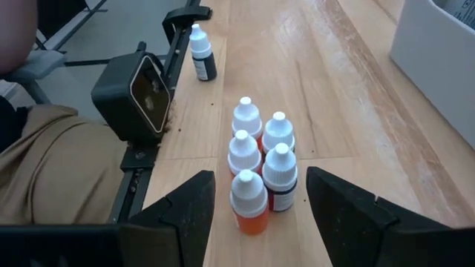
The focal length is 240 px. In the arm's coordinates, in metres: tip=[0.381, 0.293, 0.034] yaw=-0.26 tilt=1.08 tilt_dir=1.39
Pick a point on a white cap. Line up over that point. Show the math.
White cap: at (248, 196)
Going straight down, the gripper lands at: (262, 179)
Gap right in the image ~ -0.007 m
Gap up in the image ~ -0.009 m
Image right, in the arm's axes = (cos(yaw), sin(yaw)) = (cos(-0.26), sin(-0.26)) = (0.966, -0.257)
Image up, in the arm's axes = (-sin(yaw), cos(yaw)) = (0.257, 0.966)
Move = gap right * image right + gap up * image up = -0.007 * (0.966, -0.257) + (-0.009) * (0.257, 0.966) = (-0.009, -0.007) m
Goal = tip + move = (0.381, 0.293) + (-0.009, -0.007) = (0.372, 0.286) m
Length of the move = sqrt((-0.009)**2 + (-0.007)**2) = 0.011 m
Lined up to begin with (within 0.02 m)? 0.011 < 0.02, so yes
